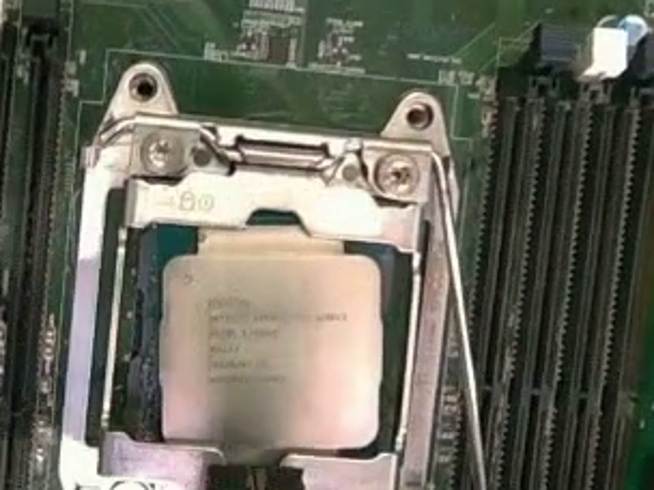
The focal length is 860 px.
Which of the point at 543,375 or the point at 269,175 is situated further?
the point at 543,375

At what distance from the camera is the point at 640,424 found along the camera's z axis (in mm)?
185

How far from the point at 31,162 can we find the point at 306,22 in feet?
0.202

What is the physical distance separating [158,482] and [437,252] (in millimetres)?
72

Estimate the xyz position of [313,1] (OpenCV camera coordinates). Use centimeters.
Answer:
(-0.3, -4.9, 16.9)

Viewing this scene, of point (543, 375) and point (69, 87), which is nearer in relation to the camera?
point (69, 87)

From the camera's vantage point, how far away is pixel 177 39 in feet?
0.542

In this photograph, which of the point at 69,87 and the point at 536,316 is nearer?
the point at 69,87

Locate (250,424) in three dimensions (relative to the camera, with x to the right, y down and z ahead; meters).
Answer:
(-0.015, 0.035, 0.171)

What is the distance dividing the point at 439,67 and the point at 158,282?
0.071 m

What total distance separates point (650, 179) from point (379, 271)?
58 millimetres

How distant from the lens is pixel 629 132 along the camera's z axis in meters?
0.179

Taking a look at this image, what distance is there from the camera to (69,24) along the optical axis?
0.527 ft

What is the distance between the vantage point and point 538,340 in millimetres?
185

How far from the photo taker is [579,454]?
7.42 inches

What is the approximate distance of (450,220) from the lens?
0.178m

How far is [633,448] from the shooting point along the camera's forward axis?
185 mm

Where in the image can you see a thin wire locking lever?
[467,366]

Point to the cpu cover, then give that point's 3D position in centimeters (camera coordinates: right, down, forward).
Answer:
(100, 338), at (-4.5, 1.9, 16.9)
